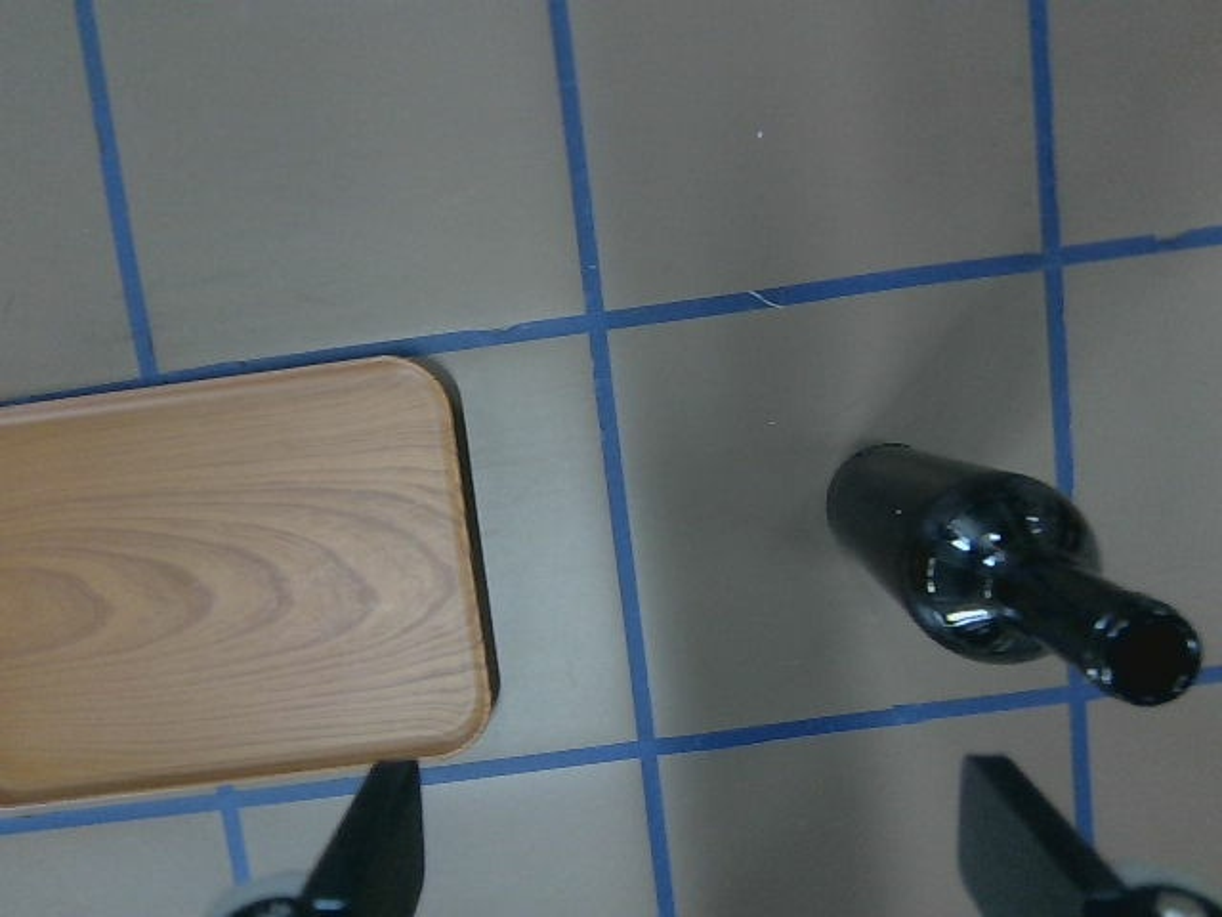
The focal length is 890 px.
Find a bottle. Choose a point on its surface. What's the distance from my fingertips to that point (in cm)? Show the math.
Where the fingertips would meet: at (684, 779), depth ≈ 16.0 cm
Bottle: at (986, 554), depth ≈ 31.5 cm
Forward = object depth - fingertip depth = 31.5 - 16.0 = 15.5 cm
Right of the fingertips ≈ 11.9 cm
Down from the fingertips ≈ -2.4 cm
Straight-line distance = √(forward² + right² + down²) = √(15.5² + 11.9² + (-2.4)²) = 19.7 cm
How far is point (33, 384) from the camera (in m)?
0.480
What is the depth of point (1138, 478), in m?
0.482
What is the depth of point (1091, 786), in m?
0.503
